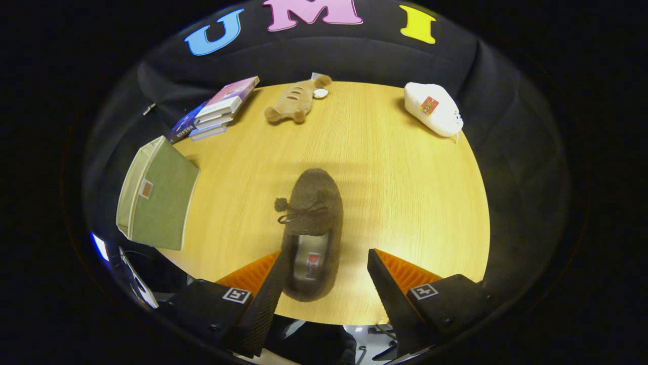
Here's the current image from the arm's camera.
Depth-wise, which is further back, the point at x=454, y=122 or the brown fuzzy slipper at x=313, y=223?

point at x=454, y=122

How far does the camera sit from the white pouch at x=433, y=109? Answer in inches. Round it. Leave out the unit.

11

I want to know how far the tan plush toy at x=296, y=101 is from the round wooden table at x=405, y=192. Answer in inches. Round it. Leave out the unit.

15

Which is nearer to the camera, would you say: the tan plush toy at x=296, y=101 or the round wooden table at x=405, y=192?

round wooden table

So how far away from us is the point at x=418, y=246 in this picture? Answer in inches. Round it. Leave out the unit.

10

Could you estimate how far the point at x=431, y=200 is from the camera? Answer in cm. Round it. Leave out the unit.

28

